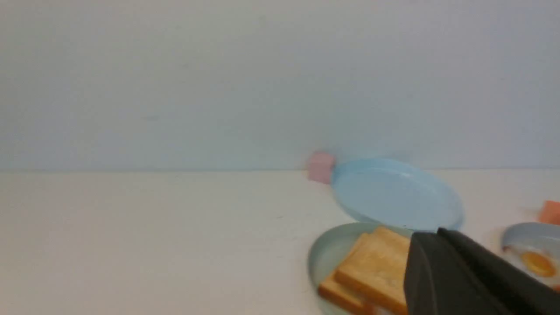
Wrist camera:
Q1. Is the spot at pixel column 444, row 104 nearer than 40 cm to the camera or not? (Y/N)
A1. N

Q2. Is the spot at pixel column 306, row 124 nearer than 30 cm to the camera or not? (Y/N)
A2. N

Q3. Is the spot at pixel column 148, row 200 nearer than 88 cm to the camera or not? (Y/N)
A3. Y

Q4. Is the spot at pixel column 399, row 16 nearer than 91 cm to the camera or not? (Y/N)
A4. Y

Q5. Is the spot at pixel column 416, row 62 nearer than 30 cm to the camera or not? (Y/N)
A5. N

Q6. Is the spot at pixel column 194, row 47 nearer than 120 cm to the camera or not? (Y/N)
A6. Y

